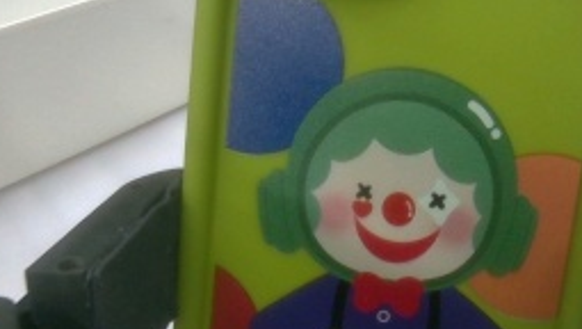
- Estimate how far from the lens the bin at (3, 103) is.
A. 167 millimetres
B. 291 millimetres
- B
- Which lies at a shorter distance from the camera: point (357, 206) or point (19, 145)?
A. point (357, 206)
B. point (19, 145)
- A
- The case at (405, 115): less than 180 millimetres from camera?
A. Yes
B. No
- A
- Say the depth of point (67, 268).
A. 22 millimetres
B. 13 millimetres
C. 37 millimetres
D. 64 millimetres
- D
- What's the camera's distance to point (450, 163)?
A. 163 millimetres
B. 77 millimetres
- B
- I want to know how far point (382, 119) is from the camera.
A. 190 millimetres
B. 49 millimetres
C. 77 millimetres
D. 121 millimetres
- C
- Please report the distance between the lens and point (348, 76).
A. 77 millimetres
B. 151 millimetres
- A
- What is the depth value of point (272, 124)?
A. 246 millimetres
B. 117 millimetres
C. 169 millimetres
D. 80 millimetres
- D
